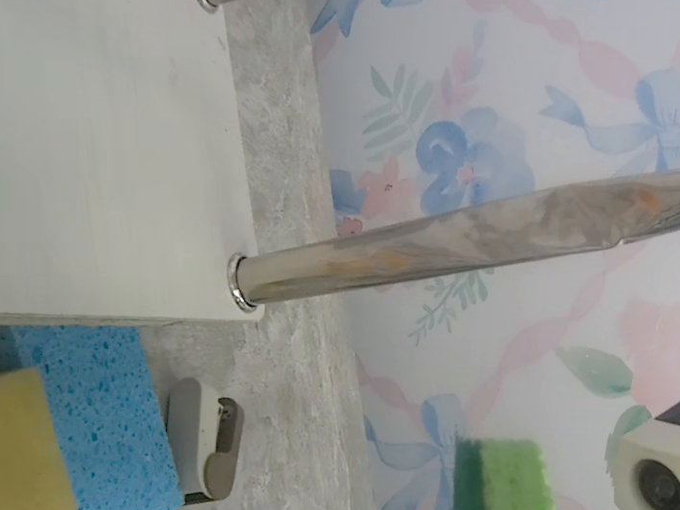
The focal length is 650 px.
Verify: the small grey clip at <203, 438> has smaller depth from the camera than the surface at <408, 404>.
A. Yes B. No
A.
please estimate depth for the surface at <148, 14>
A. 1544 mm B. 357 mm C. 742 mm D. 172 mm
B.
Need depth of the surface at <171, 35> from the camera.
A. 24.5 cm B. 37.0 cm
B.
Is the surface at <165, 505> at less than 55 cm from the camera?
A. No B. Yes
B.
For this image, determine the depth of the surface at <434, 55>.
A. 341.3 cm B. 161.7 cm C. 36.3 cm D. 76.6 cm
D.
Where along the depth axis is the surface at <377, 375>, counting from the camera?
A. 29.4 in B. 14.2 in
A.
